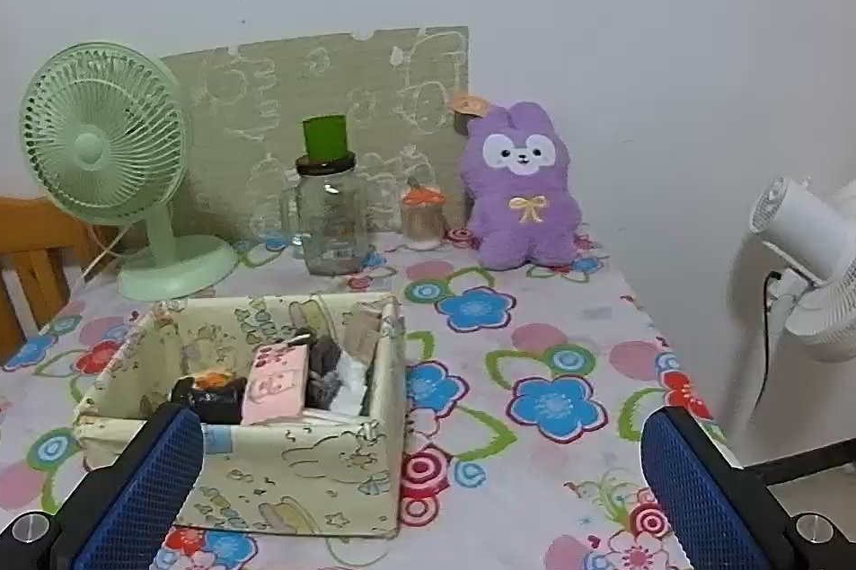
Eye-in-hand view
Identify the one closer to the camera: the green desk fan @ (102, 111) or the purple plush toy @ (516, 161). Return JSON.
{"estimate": "green desk fan"}
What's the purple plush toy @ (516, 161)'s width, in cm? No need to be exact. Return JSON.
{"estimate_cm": 12}
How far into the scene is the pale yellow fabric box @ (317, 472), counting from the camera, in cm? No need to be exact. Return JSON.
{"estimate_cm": 29}
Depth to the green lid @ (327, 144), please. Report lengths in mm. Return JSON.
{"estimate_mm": 617}
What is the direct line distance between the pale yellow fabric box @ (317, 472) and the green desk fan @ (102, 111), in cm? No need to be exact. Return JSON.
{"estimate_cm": 44}
